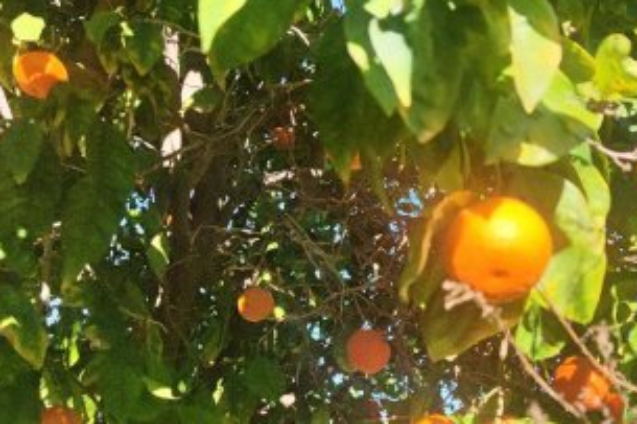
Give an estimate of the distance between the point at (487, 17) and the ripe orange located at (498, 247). 14 centimeters
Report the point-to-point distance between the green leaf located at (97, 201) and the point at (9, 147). 8 centimeters
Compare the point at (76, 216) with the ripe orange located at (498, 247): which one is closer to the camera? the ripe orange located at (498, 247)
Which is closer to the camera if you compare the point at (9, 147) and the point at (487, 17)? the point at (487, 17)
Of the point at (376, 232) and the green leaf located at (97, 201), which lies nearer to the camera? the green leaf located at (97, 201)
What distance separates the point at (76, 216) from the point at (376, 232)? 44 centimeters
